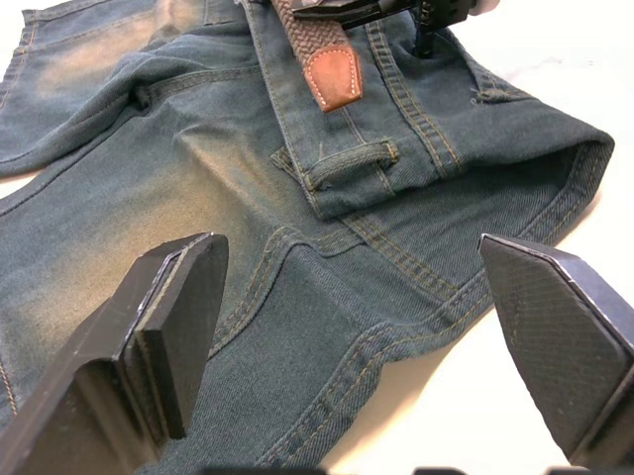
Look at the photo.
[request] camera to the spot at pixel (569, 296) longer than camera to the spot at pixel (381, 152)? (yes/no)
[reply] No.
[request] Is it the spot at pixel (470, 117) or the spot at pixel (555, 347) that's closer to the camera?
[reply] the spot at pixel (555, 347)
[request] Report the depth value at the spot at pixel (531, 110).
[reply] Estimated at 23.1cm.
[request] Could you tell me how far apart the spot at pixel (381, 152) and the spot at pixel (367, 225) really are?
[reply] I'd say 4.4cm.
